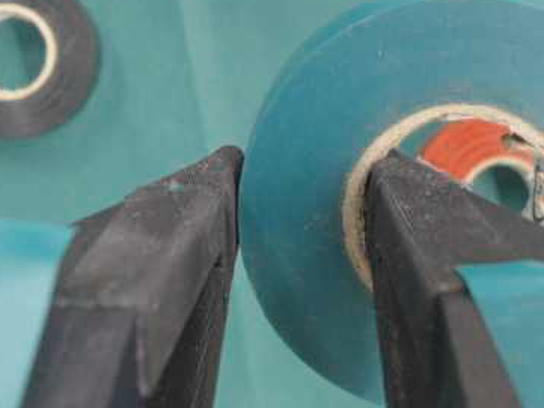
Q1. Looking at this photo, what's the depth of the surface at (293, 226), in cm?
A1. ~15.1 centimeters.

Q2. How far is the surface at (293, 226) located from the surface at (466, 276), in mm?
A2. ~59 millimeters.

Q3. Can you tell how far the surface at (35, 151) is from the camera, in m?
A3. ~0.394 meters.

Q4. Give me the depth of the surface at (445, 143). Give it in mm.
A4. ~376 millimeters.

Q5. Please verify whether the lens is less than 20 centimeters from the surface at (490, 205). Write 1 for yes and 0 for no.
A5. 1

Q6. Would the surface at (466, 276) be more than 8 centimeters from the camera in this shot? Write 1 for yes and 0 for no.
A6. 1

